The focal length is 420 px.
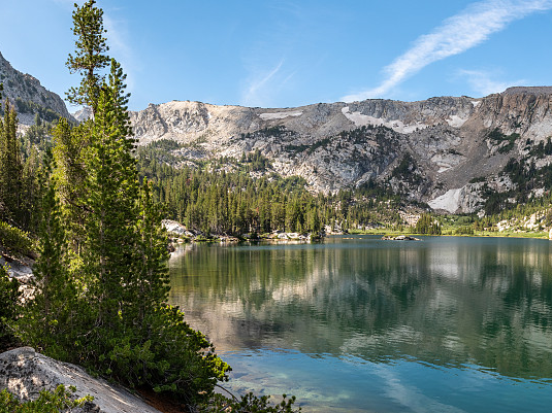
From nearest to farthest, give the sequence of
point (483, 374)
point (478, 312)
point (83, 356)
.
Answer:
point (83, 356) → point (483, 374) → point (478, 312)

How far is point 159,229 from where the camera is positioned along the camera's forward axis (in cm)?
2432

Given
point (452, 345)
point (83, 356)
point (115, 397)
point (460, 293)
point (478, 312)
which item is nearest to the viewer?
point (115, 397)

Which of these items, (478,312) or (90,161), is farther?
(478,312)

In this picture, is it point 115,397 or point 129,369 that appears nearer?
point 115,397

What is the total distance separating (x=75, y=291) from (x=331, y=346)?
2401 cm

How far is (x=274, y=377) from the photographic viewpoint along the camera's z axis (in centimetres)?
2982

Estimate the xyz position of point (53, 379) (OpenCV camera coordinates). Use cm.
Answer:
(-711, 556, 1406)

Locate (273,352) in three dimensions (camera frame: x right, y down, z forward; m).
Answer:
(-0.12, 12.29, 35.64)

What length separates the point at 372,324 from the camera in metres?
45.2

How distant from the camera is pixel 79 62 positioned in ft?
111

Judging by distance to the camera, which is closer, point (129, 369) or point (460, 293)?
point (129, 369)

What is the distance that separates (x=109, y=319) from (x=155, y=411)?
5625mm

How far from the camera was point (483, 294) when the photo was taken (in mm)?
61533

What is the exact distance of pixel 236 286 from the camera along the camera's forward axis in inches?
2628

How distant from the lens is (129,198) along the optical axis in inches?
945

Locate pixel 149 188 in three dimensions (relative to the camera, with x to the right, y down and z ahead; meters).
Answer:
(-7.27, -1.01, 24.96)

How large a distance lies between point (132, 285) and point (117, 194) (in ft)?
16.6

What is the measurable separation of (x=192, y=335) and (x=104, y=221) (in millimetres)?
7760

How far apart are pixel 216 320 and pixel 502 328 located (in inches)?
1187

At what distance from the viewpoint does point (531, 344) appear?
37.4 metres

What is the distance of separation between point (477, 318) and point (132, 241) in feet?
131

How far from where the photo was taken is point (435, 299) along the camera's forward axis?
5790 cm
